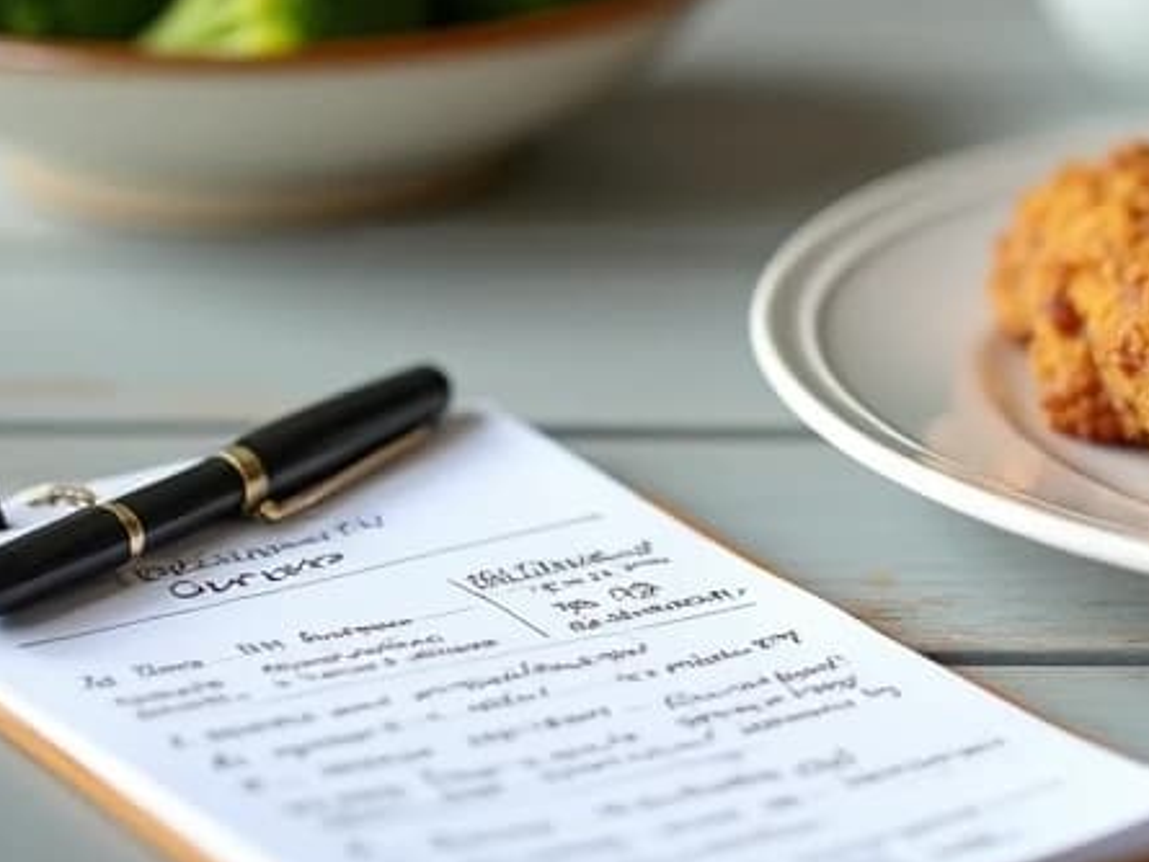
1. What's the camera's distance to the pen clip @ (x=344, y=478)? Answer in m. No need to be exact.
0.75 m.
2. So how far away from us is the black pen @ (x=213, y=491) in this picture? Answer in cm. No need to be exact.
72 cm.
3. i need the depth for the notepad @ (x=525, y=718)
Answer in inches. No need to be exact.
26 in.
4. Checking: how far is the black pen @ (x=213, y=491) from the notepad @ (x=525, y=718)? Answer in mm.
88 mm.
